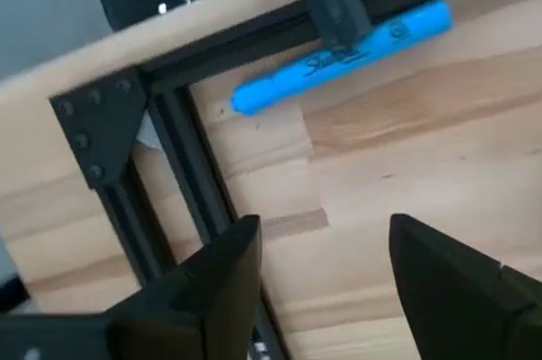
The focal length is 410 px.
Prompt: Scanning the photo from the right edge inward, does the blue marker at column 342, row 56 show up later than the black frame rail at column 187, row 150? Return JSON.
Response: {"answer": "no"}

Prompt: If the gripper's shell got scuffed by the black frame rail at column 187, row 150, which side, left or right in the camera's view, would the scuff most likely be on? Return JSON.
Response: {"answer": "left"}

